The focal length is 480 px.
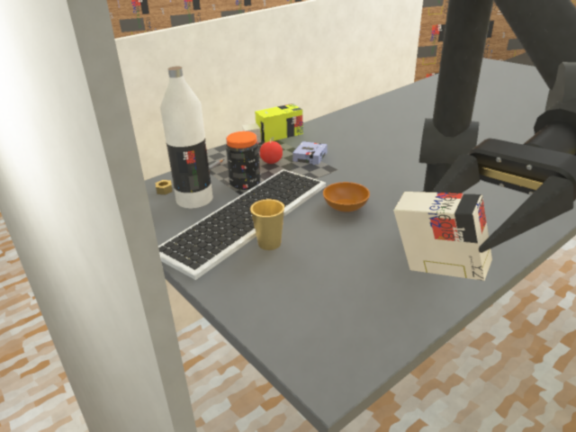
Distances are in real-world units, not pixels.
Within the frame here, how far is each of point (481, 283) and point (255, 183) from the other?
555mm

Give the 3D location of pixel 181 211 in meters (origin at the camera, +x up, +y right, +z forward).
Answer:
(0.009, -0.246, 1.092)

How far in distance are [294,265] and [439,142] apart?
356 millimetres

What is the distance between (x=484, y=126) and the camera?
145.5 cm

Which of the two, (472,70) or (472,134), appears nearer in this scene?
(472,70)

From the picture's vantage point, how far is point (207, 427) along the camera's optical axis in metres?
1.613

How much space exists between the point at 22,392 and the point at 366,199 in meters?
1.525

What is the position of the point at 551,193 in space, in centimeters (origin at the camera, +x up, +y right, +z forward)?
(2.1, 24.1, 45.9)

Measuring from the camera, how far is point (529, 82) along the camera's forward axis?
1.784 meters

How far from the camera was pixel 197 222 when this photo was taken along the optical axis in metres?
1.025

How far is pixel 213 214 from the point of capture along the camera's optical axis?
3.429 ft

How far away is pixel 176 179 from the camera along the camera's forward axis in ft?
3.525

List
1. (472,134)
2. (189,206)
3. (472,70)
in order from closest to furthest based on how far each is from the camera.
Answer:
1. (472,70)
2. (472,134)
3. (189,206)

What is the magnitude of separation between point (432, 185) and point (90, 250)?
29.23 inches

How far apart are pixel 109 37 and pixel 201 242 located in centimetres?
73.0

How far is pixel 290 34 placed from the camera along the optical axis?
1.781 meters

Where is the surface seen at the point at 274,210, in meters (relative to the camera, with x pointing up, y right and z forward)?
(0.012, -0.027, 0.962)

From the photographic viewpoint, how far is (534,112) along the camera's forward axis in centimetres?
153.1

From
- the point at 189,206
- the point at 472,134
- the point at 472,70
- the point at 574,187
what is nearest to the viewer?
the point at 574,187

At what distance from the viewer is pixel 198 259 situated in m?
0.908

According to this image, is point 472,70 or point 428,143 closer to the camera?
point 472,70

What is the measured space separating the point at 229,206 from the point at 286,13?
0.976 m

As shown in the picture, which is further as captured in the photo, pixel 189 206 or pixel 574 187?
pixel 189 206
